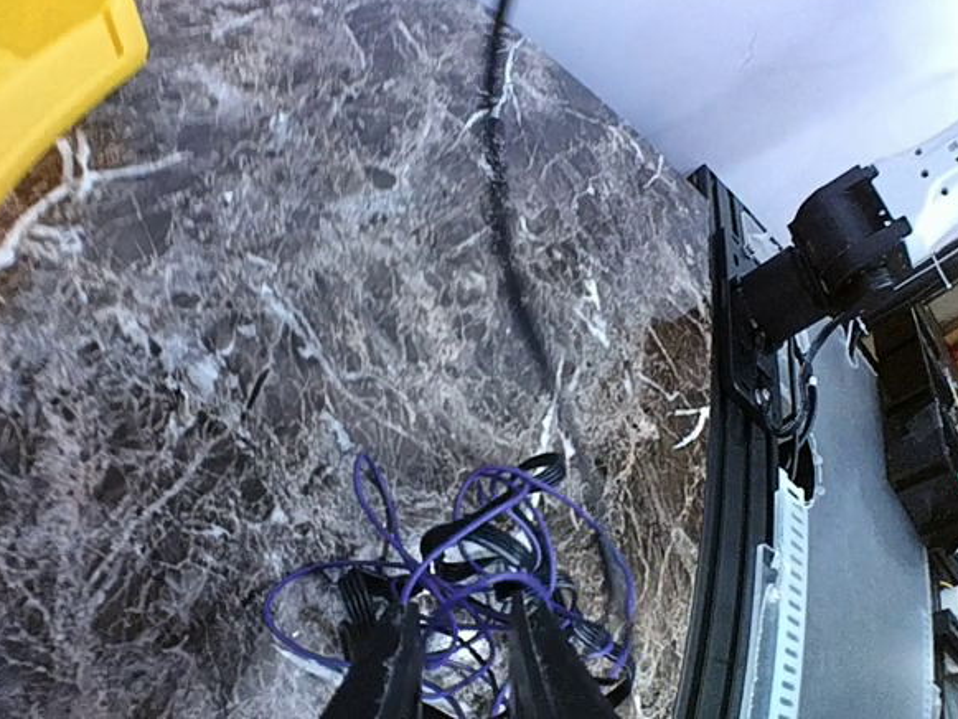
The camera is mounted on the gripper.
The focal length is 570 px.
How far ahead along the tool axis is the yellow bin located at (40, 22) from the TCP?
a: 13.6 centimeters b: 7.6 centimeters c: 24.5 centimeters
a
is the yellow bin located at (40, 22) left of the jaws
a: Yes b: No
a
how about the yellow bin located at (40, 22), up or down from the tool axis in the gripper cam?
a: up b: down
a
